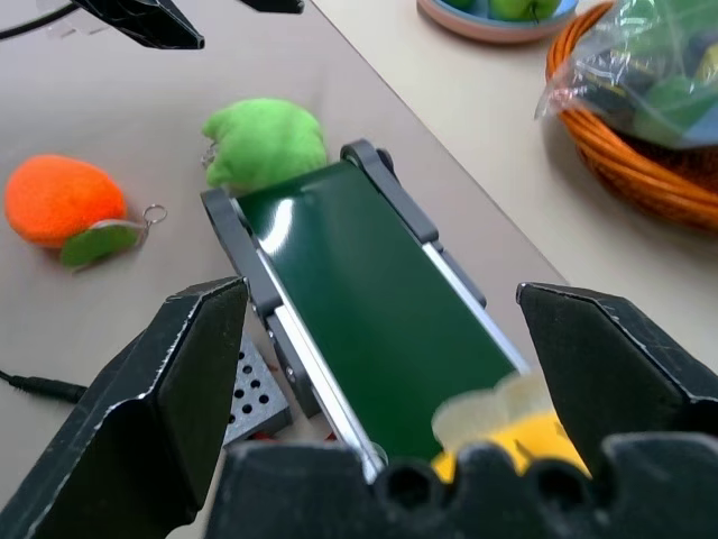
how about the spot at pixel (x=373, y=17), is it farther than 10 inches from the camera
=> yes
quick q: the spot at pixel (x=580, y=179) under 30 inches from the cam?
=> yes
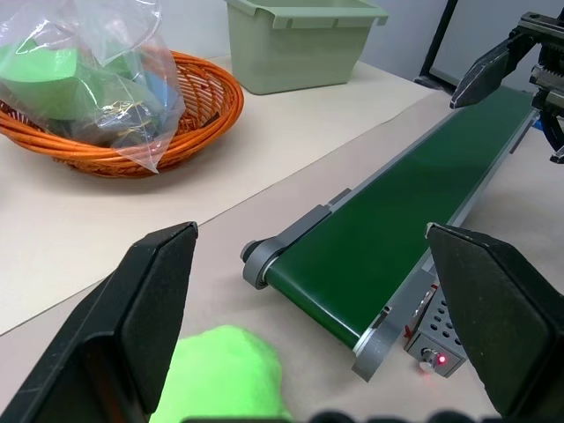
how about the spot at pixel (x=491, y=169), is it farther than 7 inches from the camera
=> yes
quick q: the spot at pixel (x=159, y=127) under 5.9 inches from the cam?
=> no
